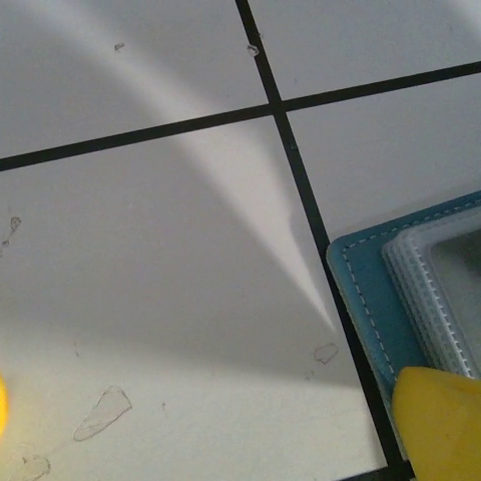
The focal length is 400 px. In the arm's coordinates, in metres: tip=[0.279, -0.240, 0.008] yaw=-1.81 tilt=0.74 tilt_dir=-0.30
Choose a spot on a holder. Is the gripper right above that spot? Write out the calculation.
Holder: at (375, 290)
Spot straight below the gripper: (197, 386)
Gap right in the picture ≈ 0.047 m
Gap up in the picture ≈ 0.024 m
Picture right, in the arm's axes = (cos(yaw), sin(yaw)) = (cos(-1.81), sin(-1.81)) = (-0.237, -0.972)
Picture up, in the arm's axes = (-sin(yaw), cos(yaw)) = (0.972, -0.237)
Move = gap right × picture right + gap up × picture up = 0.047 × (-0.237, -0.972) + 0.024 × (0.972, -0.237) = (0.012, -0.051) m
New position = tip + move = (0.279, -0.240) + (0.012, -0.051) = (0.291, -0.291) m
Length of the move = √(0.012² + (-0.051)²) = 0.052 m
Lined up (within 0.02 m)? 0.052 ≥ 0.02, so no
